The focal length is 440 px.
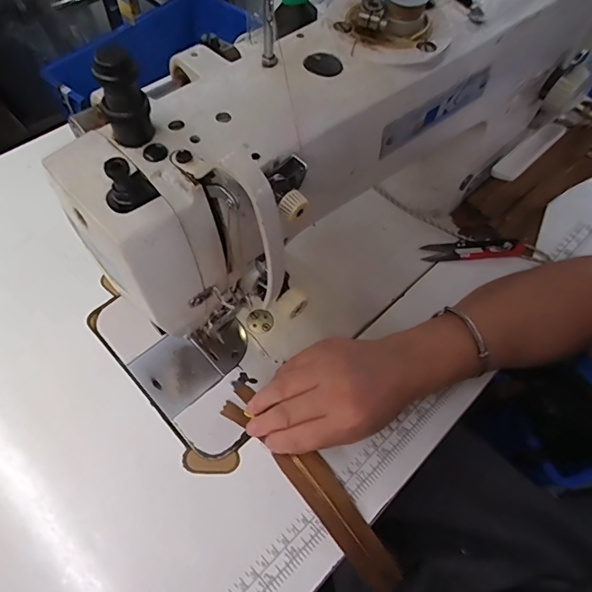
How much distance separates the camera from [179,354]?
38.5 cm

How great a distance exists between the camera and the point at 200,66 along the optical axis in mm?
246

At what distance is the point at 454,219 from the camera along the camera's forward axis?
0.474 m

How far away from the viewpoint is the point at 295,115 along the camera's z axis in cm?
21.8

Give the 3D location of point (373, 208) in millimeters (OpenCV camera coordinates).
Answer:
(85, -96, 477)

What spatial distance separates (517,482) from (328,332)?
33.2 centimetres

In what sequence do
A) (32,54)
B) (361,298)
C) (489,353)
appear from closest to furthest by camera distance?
1. (489,353)
2. (361,298)
3. (32,54)

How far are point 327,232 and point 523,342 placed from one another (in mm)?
211

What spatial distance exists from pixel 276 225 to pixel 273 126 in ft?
0.199

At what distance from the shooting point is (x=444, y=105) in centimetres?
28.2

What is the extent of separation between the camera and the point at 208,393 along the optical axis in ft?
1.218

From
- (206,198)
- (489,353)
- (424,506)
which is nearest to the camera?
(206,198)

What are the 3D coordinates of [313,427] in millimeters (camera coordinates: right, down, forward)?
(12, 92, 306)

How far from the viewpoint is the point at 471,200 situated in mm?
473

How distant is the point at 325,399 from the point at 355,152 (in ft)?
0.543

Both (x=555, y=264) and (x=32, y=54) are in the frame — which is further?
(x=32, y=54)

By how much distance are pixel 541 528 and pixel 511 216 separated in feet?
1.127

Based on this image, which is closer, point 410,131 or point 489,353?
point 410,131

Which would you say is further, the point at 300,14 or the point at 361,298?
the point at 300,14

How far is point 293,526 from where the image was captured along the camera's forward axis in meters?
0.325

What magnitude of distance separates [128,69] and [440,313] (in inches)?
11.84

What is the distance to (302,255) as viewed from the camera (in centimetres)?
44.2

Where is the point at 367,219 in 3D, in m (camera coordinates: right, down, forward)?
(0.078, -0.083, 0.474)
